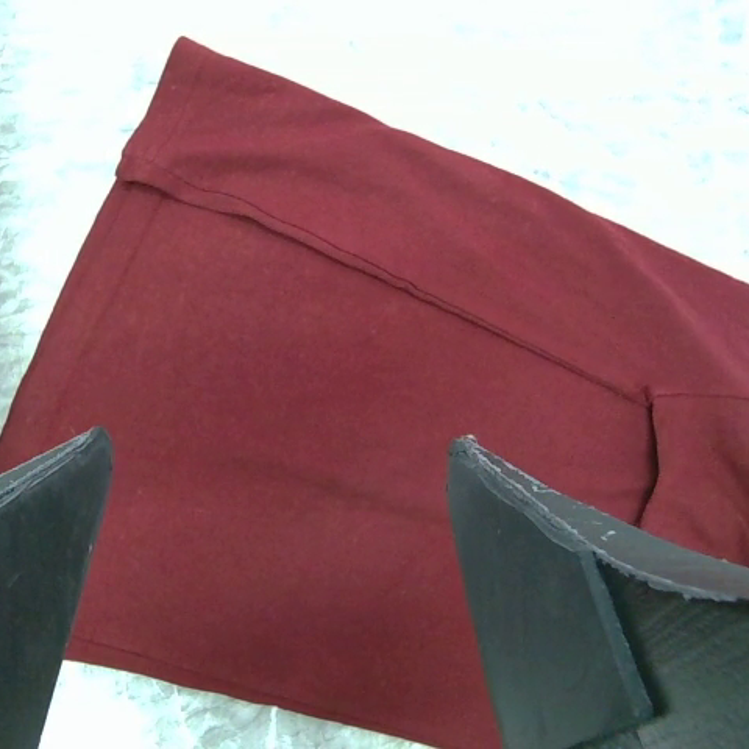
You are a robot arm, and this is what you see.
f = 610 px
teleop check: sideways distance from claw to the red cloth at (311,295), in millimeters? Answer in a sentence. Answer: Measured left/right from the fingertips, the red cloth sits 10mm right.
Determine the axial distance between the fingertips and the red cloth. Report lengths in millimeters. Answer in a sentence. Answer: In the pointing direction, the distance still to close between the jaws and the red cloth is 190mm.
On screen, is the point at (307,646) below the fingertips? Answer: Yes.
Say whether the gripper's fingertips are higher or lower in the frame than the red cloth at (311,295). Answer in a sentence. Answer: In the frame, the gripper's fingertips appear lower than the red cloth at (311,295).
